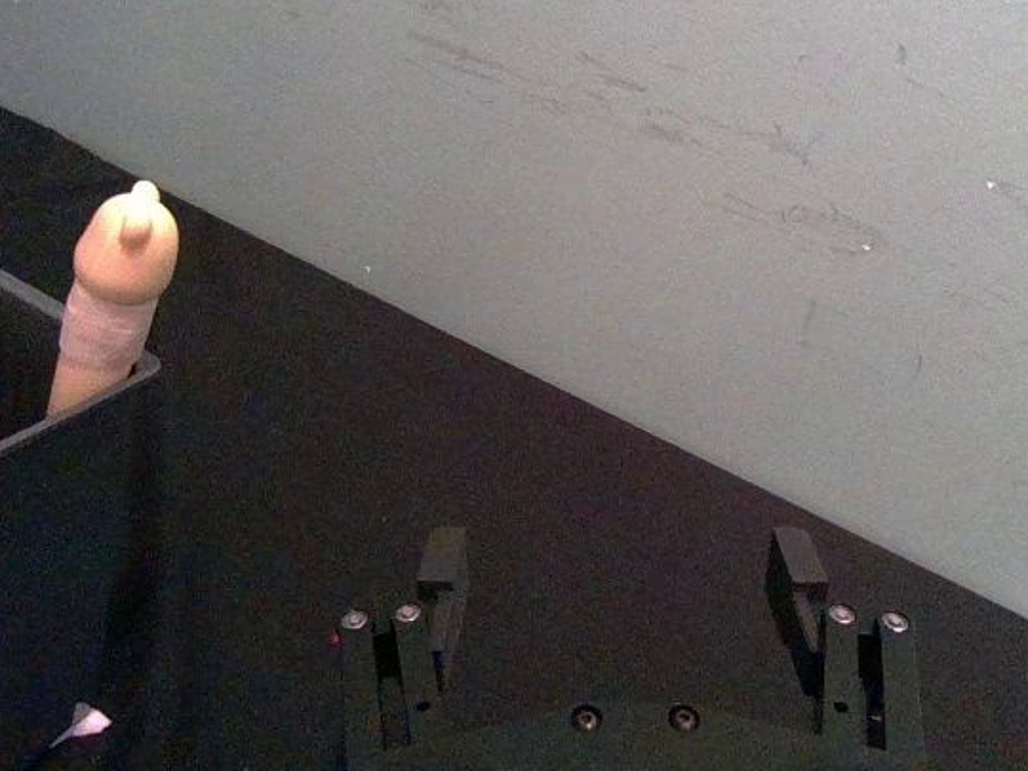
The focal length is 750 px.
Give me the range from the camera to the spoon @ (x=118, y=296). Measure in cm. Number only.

14.2

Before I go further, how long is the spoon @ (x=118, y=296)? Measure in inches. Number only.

1.7

